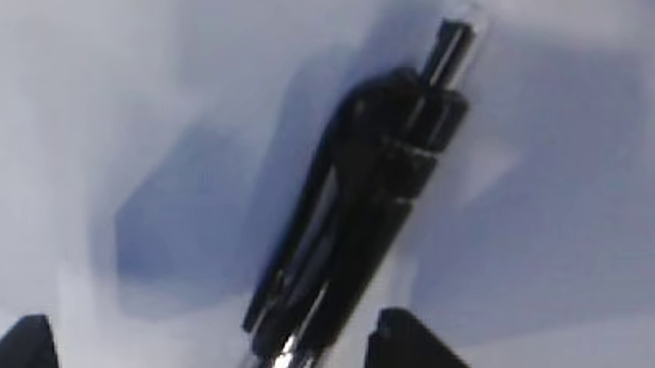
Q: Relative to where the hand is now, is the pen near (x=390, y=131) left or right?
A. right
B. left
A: A
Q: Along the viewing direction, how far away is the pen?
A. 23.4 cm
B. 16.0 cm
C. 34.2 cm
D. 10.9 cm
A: D
